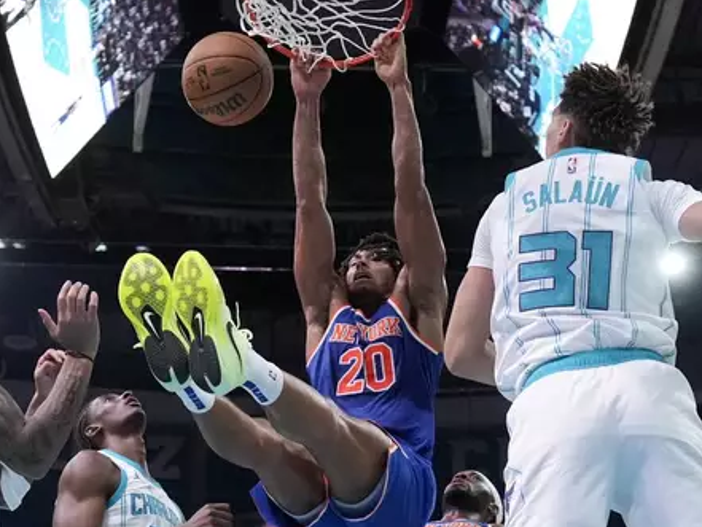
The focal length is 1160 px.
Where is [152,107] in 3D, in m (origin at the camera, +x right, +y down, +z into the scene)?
(-2.13, -1.67, 12.44)

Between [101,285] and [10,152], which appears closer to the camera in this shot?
[10,152]

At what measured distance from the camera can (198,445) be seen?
503 inches

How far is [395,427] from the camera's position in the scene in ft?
13.2

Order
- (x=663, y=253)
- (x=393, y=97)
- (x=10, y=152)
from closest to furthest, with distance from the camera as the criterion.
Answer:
(x=663, y=253) → (x=393, y=97) → (x=10, y=152)

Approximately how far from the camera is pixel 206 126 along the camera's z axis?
12.5 metres

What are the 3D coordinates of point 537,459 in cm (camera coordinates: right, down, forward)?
(41, 43, 254)

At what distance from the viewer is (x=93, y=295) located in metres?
3.72

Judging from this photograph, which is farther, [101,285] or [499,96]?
[101,285]

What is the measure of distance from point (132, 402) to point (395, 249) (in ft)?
4.46

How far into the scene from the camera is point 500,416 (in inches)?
504

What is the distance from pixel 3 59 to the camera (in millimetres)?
7357

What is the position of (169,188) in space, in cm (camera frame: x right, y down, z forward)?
(-194, -80, 1244)

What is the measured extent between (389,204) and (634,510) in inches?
390

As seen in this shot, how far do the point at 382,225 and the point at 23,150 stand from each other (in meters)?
5.00

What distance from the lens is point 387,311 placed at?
14.1ft

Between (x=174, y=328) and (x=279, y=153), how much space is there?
31.4 feet

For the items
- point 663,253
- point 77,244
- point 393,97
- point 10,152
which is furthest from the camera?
point 77,244

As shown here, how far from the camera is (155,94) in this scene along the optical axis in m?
12.3

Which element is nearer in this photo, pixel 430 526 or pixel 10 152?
pixel 430 526

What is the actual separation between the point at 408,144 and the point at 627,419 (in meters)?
1.99

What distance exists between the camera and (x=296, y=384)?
10.8ft

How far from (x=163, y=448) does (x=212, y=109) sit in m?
8.24
